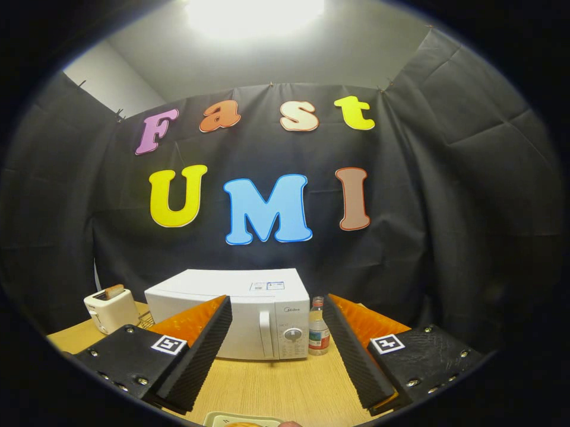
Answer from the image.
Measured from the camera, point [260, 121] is 82.4 centimetres away.
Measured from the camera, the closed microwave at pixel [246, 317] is 33.5 centimetres away.
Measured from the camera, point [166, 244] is 73.8 centimetres away.
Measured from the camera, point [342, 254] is 73.4 centimetres away.
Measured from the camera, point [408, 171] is 72.4 centimetres away.
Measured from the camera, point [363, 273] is 71.7 centimetres away.
